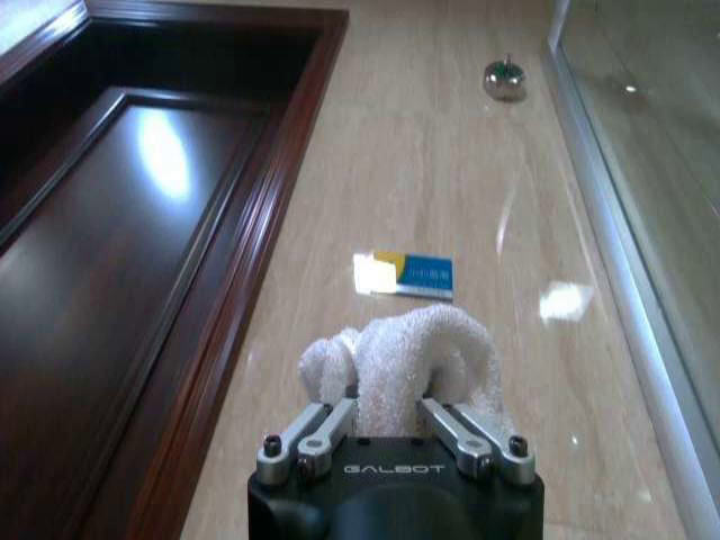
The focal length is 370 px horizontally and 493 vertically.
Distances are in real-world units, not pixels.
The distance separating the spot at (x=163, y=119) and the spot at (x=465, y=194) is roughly 84.8 cm.
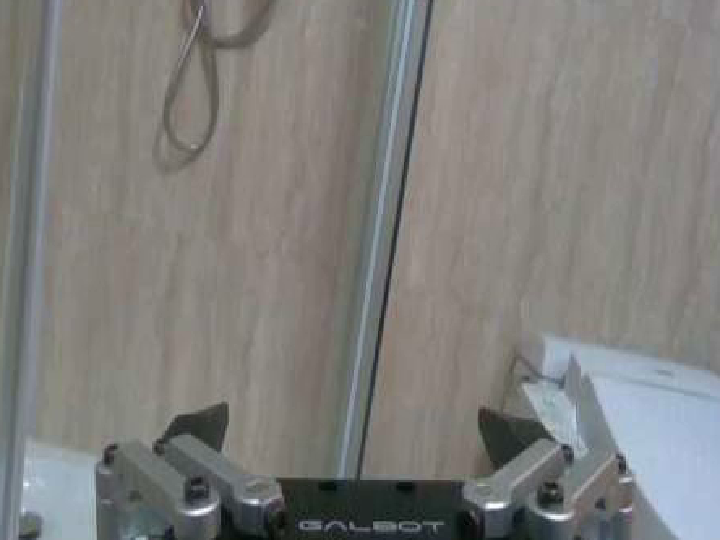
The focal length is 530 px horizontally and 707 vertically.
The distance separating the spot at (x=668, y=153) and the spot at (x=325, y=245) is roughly 88.6 cm.
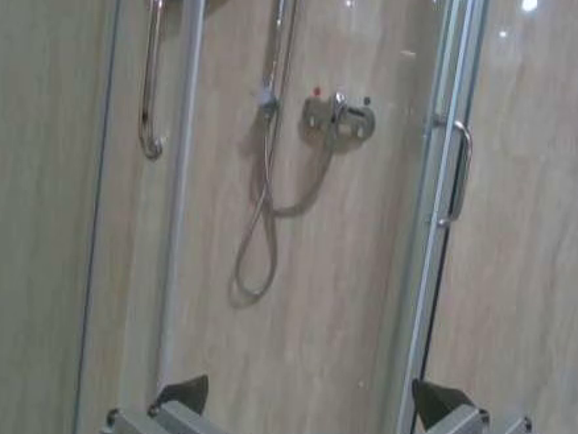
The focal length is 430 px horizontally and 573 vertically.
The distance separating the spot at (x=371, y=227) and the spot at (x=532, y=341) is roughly 52.9 cm.
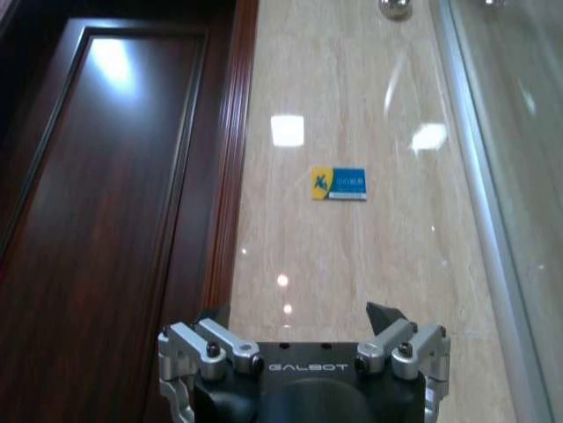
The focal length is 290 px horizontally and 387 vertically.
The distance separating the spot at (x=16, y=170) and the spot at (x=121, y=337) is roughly 49.5 cm.
